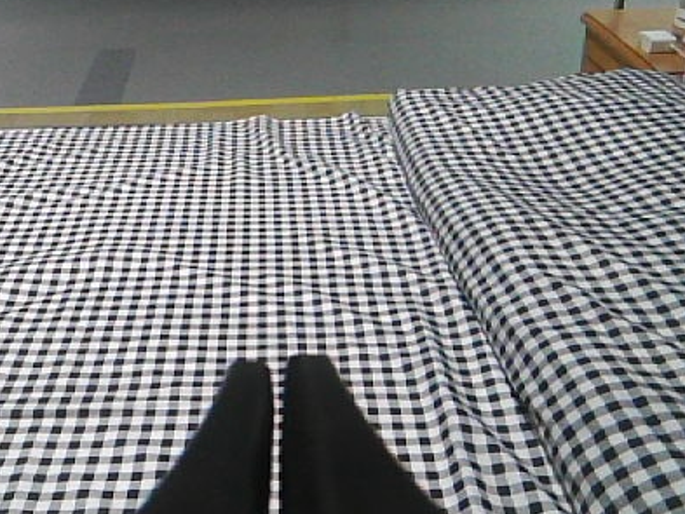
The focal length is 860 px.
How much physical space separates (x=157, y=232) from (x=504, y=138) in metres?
0.51

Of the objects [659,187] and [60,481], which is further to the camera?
[659,187]

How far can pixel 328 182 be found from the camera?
125.2 cm

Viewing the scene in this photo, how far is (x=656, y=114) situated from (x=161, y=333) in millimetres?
759

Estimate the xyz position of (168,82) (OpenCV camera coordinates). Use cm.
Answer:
(-68.6, -68.7, 332.8)

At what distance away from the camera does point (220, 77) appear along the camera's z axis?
3.39 meters

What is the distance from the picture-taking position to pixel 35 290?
1.00 m

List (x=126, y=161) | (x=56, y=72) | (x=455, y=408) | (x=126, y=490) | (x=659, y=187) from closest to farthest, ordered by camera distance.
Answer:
1. (x=126, y=490)
2. (x=455, y=408)
3. (x=659, y=187)
4. (x=126, y=161)
5. (x=56, y=72)

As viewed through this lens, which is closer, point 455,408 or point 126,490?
point 126,490

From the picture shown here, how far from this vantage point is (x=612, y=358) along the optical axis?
787mm

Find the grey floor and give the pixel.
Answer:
(4,30)

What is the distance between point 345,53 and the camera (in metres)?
3.65

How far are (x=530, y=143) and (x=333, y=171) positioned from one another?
285 millimetres

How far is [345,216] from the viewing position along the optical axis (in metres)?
1.16

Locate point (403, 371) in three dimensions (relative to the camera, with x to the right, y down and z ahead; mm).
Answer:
(60, 115, 882)

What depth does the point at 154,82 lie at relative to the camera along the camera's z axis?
10.923 ft

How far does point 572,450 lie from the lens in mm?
734

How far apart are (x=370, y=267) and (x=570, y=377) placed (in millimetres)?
327
